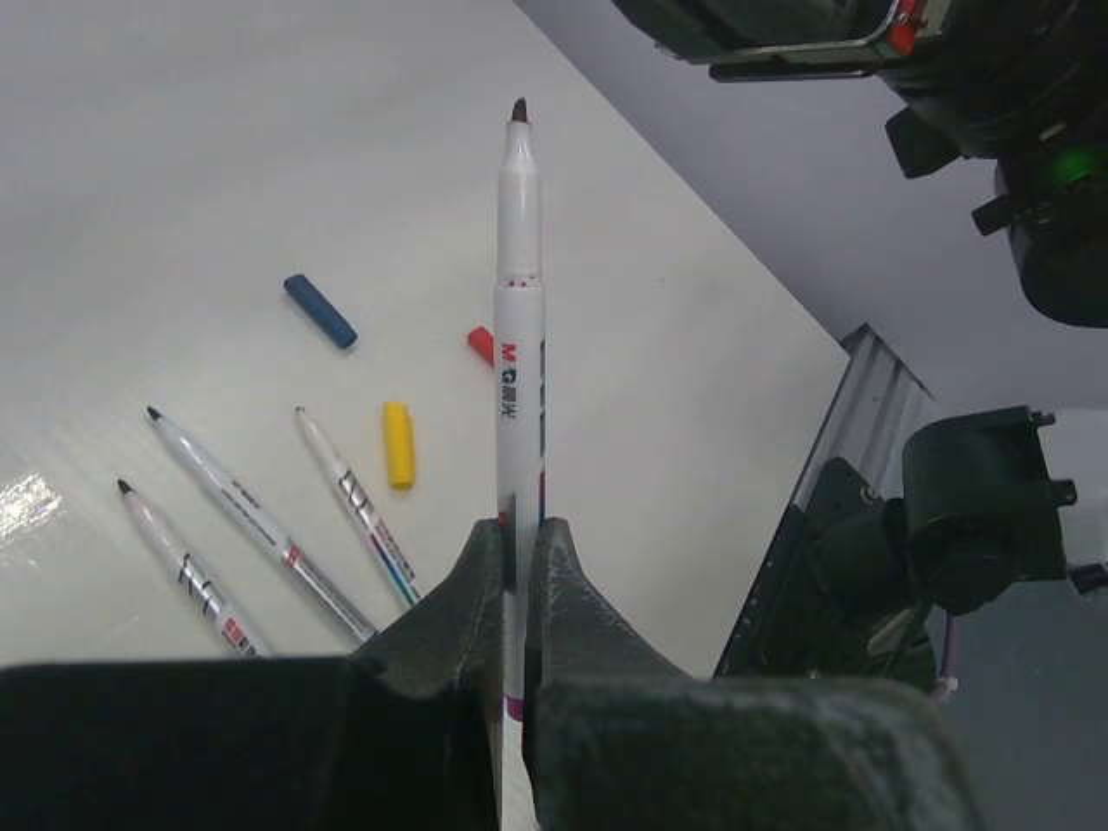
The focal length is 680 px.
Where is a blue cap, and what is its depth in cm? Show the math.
Location: (298, 286)
Edges: (290, 278), (352, 343)
Apparent size = √((352 - 290)² + (343 - 278)²) = 90 px
Physical size ≈ 4.3 cm
Depth = focal length · physical size / apparent size = 680 · 4.3 / 90 = 32.5 cm
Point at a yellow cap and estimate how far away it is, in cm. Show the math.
Location: (399, 423)
Edges: (395, 401), (403, 489)
Apparent size = √((403 - 395)² + (489 - 401)²) = 88 px
Physical size ≈ 4.3 cm
Depth = focal length · physical size / apparent size = 680 · 4.3 / 88 = 33.2 cm
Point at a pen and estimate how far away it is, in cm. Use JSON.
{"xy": [225, 489], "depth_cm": 26.5}
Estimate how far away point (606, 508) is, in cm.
37.4
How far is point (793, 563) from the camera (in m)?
0.425
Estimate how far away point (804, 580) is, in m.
0.422
